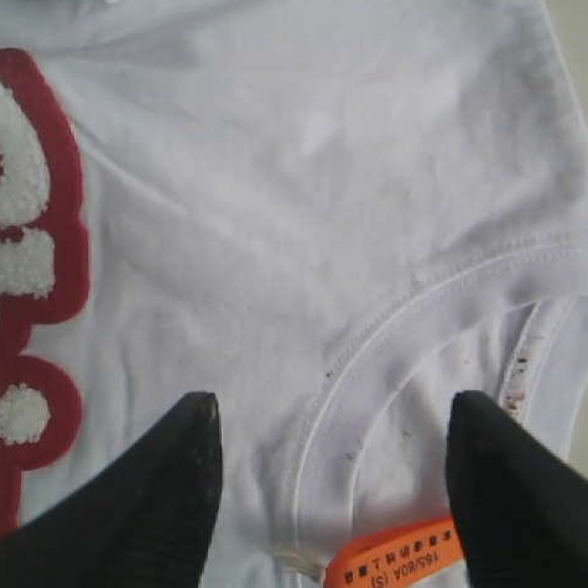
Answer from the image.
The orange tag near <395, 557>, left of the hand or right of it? Easy: right.
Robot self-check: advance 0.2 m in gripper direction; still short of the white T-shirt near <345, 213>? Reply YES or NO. NO
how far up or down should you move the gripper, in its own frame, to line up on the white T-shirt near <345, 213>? The gripper should go 0.022 m up.
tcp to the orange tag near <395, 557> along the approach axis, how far Approx. 0.041 m.
